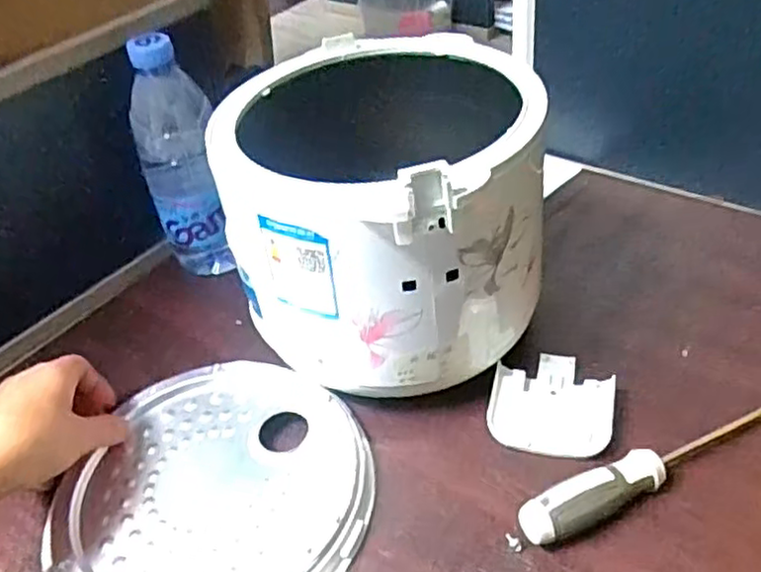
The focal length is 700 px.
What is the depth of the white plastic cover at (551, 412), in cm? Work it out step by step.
Edge pixels: (487, 405), (615, 405)
Actual span ~ 8.4 cm
Span in the image = 615 - 487 = 128 px
Depth = focal length * actual span / span in the image = 700 * 8.4 / 128 = 45.9 cm
